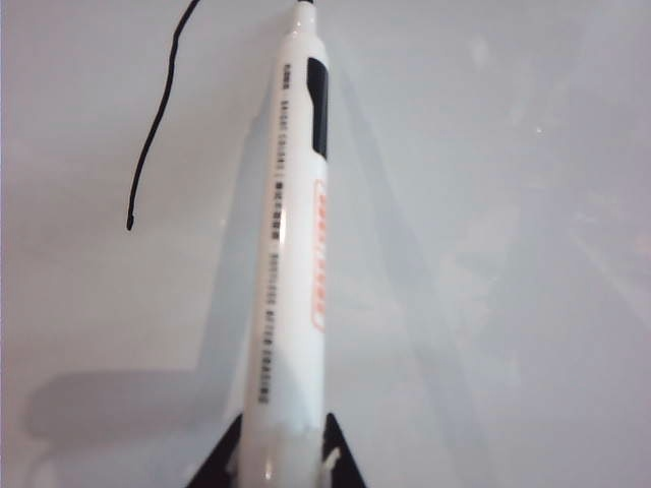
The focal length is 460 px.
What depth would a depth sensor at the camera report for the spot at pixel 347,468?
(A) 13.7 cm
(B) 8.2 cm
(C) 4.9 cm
B

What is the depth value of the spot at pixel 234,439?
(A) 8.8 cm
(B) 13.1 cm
A

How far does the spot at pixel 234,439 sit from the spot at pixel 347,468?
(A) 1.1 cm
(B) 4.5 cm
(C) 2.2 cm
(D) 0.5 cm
C

